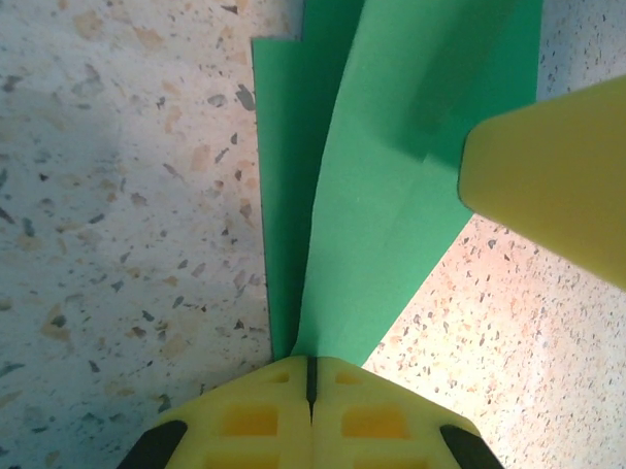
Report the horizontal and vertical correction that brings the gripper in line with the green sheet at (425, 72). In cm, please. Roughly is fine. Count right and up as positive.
3, 6
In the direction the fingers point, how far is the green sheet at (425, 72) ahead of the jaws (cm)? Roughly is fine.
4
